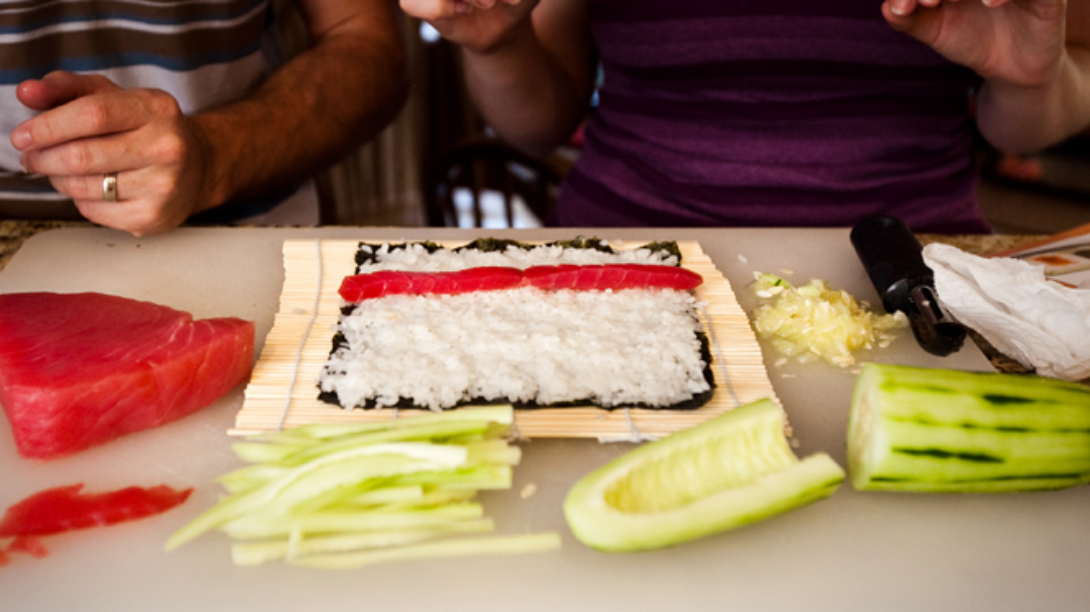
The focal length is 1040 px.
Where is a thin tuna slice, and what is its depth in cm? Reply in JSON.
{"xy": [517, 280], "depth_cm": 59.4}
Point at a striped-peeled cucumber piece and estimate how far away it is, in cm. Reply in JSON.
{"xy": [982, 433], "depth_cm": 44.9}
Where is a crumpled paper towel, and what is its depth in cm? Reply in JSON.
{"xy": [1028, 311], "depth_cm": 55.8}
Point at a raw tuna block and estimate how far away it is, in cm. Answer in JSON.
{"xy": [102, 366], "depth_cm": 49.2}
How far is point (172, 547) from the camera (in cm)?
43.2
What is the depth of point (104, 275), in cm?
64.0
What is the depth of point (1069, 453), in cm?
45.2
